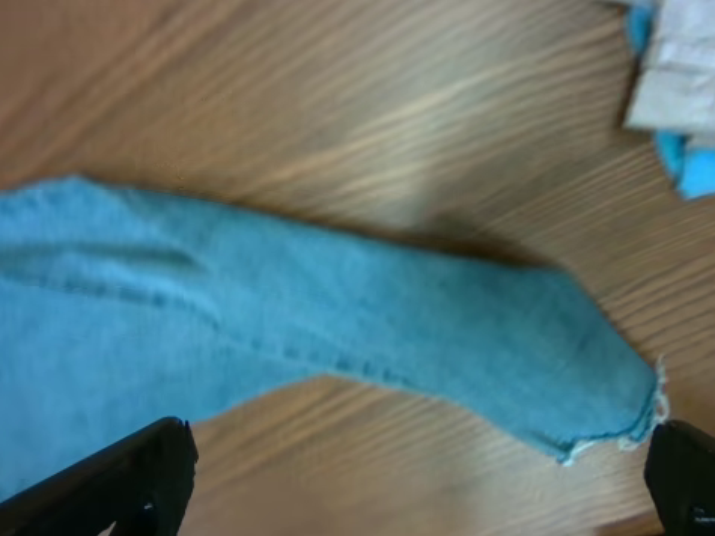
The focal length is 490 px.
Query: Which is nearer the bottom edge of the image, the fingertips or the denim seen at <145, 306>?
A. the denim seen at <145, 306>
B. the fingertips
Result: B. the fingertips
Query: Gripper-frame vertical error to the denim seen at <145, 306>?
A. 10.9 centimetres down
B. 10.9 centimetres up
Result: A. 10.9 centimetres down
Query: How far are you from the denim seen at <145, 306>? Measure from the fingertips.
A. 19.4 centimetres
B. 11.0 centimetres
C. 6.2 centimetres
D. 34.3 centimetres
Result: D. 34.3 centimetres
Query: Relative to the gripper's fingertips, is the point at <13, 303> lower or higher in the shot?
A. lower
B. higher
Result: B. higher
